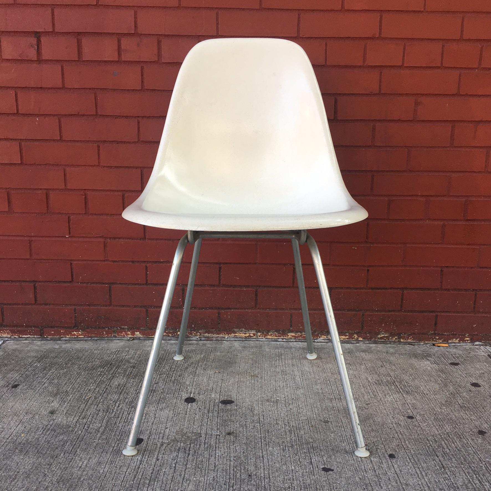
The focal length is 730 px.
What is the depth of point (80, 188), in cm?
178.6
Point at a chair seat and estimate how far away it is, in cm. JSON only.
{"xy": [242, 219], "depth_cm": 127.2}
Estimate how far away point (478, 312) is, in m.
1.846
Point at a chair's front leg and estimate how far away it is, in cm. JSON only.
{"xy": [156, 348], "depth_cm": 133.7}
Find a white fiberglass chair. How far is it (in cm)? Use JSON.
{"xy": [246, 174], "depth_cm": 158.7}
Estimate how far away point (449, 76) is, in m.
1.713
